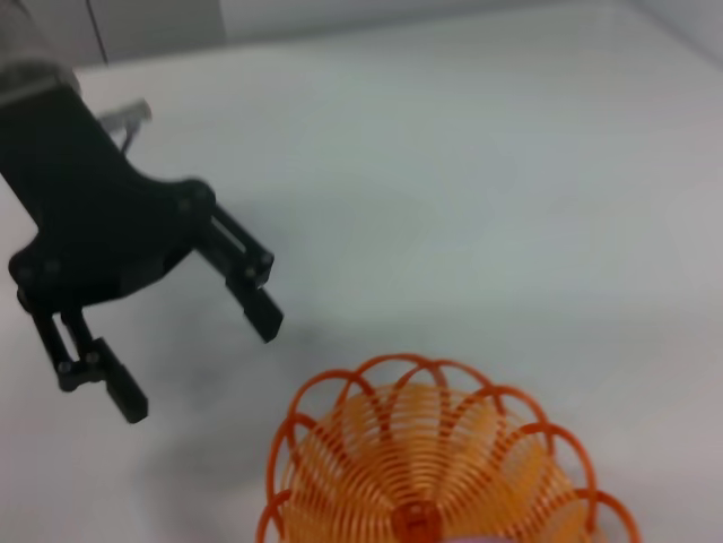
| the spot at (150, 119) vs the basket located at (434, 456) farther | The spot at (150, 119) |
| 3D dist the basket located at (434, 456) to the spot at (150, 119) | 40 cm |
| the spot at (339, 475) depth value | 28 cm |
